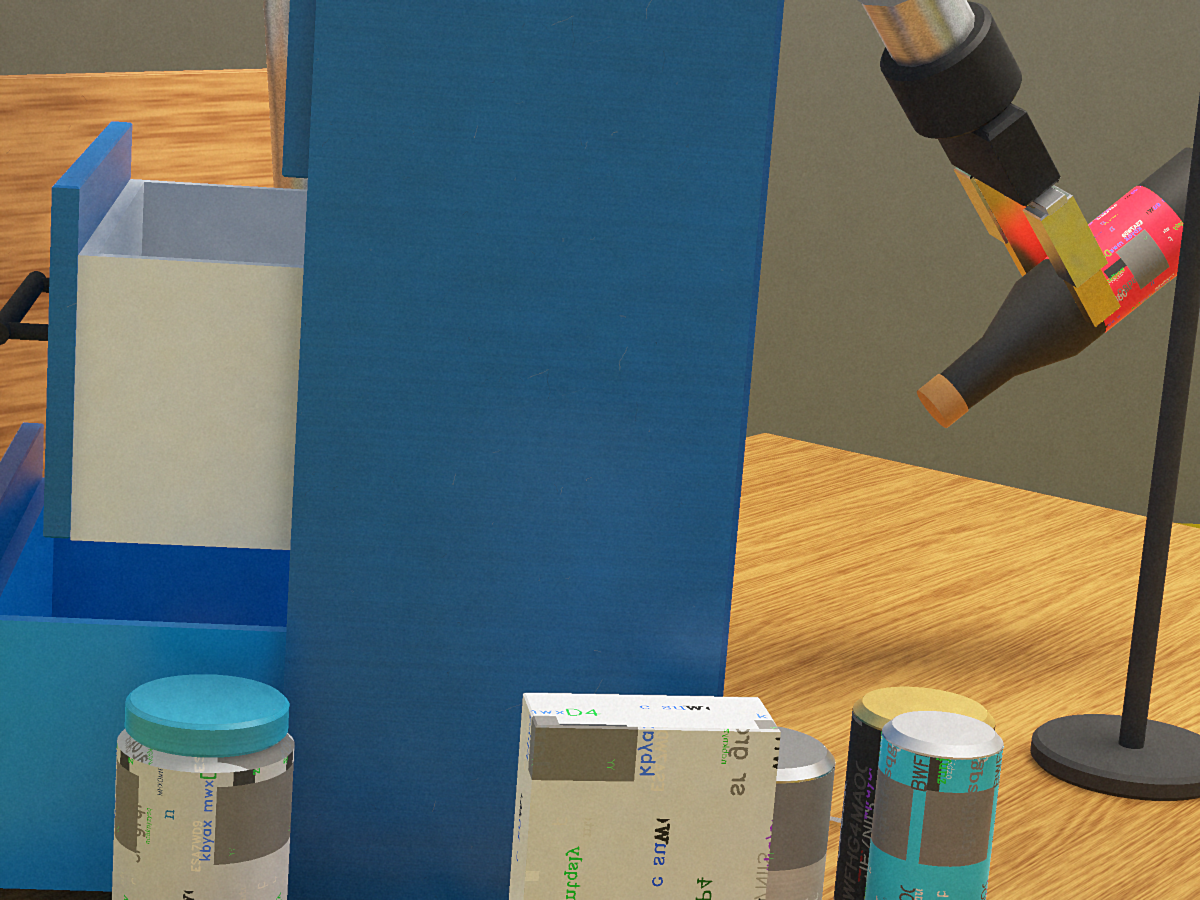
Check which of the jar located at (x=203, y=791) and the bottle located at (x=1050, y=307) is farther from the camera. Answer in JSON.
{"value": "bottle"}
Judging from the image, how far is the jar located at (x=203, y=791) from the bottle located at (x=1050, y=307)? Answer in millimeters. Answer in JSON.
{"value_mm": 707}
How far from the camera would you say pixel (x=185, y=654) is? Answer in millimeters. Answer in JSON.
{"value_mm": 1163}
Identify the one closer to the camera: pixel (x=1027, y=839) or pixel (x=306, y=298). Answer in JSON.
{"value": "pixel (x=306, y=298)"}
